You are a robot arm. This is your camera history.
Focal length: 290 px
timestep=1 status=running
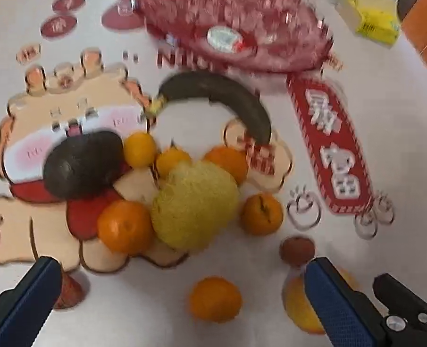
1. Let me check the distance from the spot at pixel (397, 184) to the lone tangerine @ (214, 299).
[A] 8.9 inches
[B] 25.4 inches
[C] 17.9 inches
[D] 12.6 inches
D
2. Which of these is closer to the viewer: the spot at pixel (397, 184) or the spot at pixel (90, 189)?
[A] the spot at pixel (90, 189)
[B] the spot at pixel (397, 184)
A
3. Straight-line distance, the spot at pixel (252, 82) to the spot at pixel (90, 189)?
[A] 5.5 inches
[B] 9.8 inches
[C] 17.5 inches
B
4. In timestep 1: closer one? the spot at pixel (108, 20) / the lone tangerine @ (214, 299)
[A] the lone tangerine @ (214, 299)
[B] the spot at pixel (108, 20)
A
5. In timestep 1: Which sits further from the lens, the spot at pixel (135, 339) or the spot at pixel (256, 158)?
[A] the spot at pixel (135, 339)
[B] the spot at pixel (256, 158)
B
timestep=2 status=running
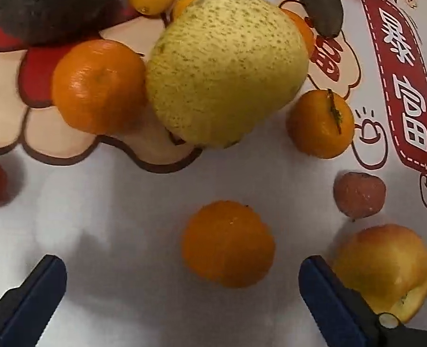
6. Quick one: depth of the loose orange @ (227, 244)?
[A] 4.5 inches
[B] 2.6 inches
A
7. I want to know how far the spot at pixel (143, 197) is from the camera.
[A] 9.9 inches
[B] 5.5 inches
B
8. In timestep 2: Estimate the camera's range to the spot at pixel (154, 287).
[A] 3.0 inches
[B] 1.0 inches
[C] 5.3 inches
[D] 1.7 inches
C
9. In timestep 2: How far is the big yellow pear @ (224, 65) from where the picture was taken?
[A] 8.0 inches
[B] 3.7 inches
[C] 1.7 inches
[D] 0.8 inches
B
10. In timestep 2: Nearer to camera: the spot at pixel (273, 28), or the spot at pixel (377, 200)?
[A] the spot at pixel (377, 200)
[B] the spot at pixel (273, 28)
B
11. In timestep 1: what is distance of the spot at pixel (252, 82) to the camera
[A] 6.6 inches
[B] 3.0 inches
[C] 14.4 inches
C
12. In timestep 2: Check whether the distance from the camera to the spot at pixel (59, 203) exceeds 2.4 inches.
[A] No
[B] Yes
B
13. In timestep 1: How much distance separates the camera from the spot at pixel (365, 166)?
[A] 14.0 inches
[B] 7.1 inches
A
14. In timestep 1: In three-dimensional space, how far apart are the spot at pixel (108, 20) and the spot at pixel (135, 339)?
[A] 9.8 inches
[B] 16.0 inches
B
